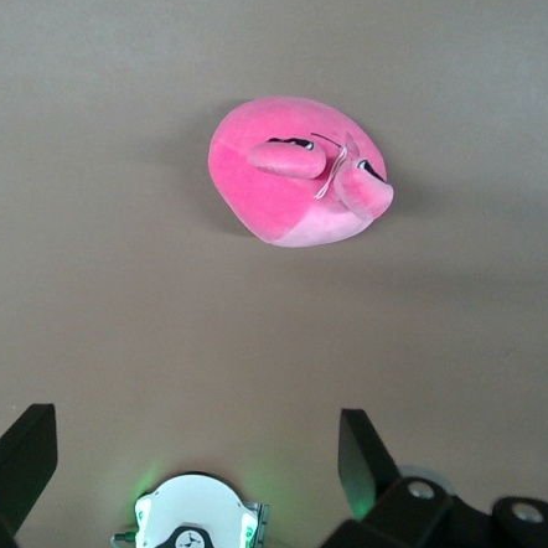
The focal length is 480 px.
> I'm curious how wide the pink toy is. [millimetres] Roughly is fine.
146
> Depth of the pink toy from the viewer (millimetres)? Roughly is fine.
378
